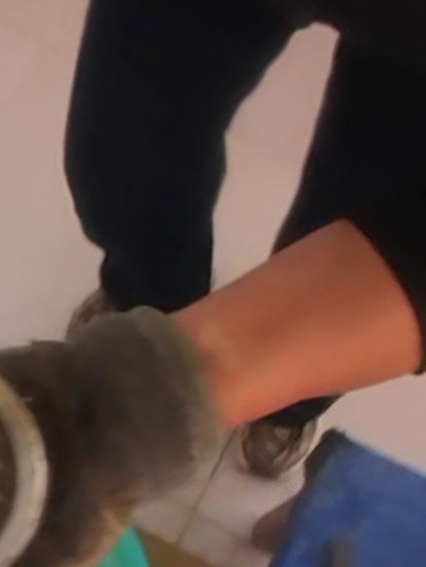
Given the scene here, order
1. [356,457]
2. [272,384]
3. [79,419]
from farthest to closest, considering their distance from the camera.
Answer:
1. [356,457]
2. [272,384]
3. [79,419]

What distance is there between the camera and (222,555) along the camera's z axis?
104.6 cm

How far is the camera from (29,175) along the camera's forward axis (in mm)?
1319

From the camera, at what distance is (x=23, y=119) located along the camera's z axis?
4.388 feet

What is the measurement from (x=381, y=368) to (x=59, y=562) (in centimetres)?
17.8

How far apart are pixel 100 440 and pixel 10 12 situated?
128.2 cm

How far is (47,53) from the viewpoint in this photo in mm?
1405

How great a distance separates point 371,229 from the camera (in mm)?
433

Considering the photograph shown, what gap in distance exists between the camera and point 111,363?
34.0cm

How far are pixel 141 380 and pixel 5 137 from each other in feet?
3.546

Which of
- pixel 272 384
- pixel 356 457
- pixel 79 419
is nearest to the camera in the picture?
pixel 79 419

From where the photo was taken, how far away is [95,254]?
1365 millimetres

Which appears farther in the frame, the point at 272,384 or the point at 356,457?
the point at 356,457

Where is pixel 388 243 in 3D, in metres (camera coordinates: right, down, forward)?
(0.092, -0.020, 0.412)

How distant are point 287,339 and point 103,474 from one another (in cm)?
10.7

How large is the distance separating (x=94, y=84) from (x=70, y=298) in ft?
2.227

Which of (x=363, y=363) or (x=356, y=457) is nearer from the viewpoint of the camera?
(x=363, y=363)

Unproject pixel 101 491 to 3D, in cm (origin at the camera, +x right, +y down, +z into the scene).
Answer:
(-4.8, 9.1, 31.5)

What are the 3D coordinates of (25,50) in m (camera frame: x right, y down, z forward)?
(-0.346, -0.428, 1.395)

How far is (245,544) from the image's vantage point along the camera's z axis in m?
1.049

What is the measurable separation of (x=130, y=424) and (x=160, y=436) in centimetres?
1.5

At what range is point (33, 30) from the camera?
1.415 meters
